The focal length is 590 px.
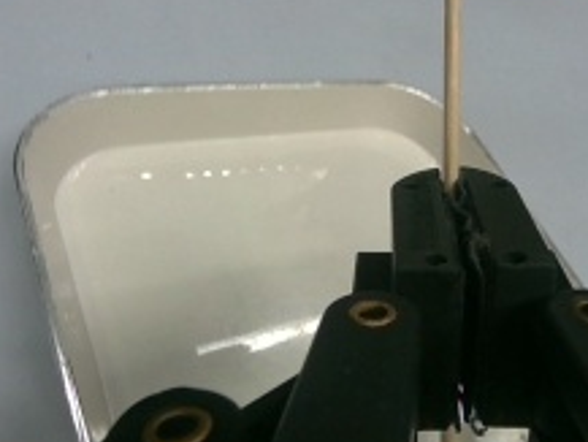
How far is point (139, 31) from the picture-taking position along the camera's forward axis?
0.744ft

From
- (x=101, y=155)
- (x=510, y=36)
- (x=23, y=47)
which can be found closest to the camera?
(x=101, y=155)

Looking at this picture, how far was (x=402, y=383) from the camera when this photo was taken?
60 mm

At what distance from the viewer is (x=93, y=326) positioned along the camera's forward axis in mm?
154

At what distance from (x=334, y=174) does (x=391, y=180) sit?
23mm

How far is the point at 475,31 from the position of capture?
0.309 m

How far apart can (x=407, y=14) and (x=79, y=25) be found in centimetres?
15.9

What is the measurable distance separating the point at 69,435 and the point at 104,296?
3.4 centimetres

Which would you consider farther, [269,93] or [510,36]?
[510,36]

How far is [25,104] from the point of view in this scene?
191 millimetres

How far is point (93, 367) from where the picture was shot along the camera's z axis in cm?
14.4

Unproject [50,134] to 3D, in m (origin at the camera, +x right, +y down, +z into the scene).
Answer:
(-0.063, -0.023, 0.167)

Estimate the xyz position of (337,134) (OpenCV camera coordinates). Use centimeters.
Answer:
(1.7, -3.3, 22.1)

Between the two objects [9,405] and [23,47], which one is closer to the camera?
[9,405]

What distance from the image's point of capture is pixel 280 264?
18.0 cm

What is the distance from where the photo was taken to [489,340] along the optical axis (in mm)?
77

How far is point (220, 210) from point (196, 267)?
22mm

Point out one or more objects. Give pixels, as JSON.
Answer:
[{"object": "thin wooden skewer", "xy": [448, 39]}]
